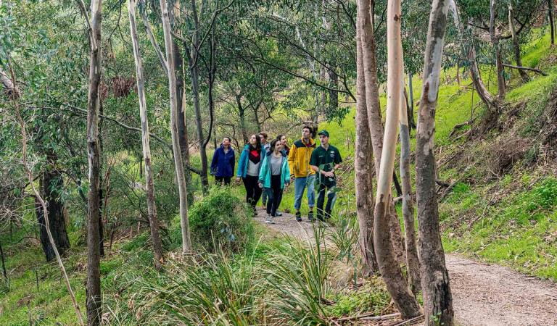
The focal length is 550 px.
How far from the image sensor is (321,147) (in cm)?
1030

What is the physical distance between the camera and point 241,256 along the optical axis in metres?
8.05

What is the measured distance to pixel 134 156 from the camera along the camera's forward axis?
14.2 m

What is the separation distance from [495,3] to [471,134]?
4.34 meters

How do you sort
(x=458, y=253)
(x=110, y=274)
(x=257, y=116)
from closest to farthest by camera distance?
1. (x=458, y=253)
2. (x=110, y=274)
3. (x=257, y=116)

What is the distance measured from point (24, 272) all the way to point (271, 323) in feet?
41.9

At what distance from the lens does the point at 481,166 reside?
12.2m

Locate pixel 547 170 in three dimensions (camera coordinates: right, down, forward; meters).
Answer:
(4.76, 0.13, 9.79)

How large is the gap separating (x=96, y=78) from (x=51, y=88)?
4430mm

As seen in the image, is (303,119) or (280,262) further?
(303,119)

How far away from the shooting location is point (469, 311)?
544cm

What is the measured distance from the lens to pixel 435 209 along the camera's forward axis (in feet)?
13.7

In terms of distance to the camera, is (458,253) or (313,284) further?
(458,253)

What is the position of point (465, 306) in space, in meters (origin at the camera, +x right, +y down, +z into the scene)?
(1.89, 1.46, 5.61)

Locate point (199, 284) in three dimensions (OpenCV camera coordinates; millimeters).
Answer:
(-883, 1351, 6164)

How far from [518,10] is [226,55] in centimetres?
990

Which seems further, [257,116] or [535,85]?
[257,116]

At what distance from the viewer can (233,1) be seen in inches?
494

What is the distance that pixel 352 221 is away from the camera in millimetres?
7984

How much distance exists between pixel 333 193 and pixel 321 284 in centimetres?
192

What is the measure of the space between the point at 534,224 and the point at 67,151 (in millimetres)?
9824

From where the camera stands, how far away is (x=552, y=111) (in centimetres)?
1078

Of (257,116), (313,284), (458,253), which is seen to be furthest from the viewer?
(257,116)
